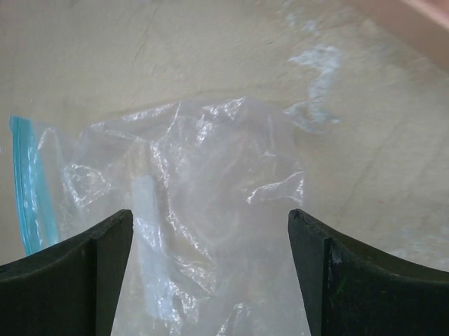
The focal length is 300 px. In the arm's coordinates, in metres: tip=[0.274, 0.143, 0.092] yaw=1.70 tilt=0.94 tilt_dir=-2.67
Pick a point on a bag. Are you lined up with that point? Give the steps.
Bag: at (208, 189)
Where the gripper would land, going straight down: (256, 203)
Offset right in the image ≈ -0.040 m
Offset up in the image ≈ 0.010 m
Image right, in the arm's axes = (cos(yaw), sin(yaw)) = (cos(1.70), sin(1.70)) = (-0.129, 0.992)
Image up, in the arm's axes = (-sin(yaw), cos(yaw)) = (-0.992, -0.129)
Move = offset right · image right + offset up · image up = -0.040 · (-0.129, 0.992) + 0.010 · (-0.992, -0.129) = (-0.005, -0.041) m
Target = tip + move = (0.274, 0.143) + (-0.005, -0.041) = (0.269, 0.102) m
Length of the move = √((-0.005)² + (-0.041)²) = 0.041 m
Lined up (within 0.02 m)? 0.041 ≥ 0.02, so no
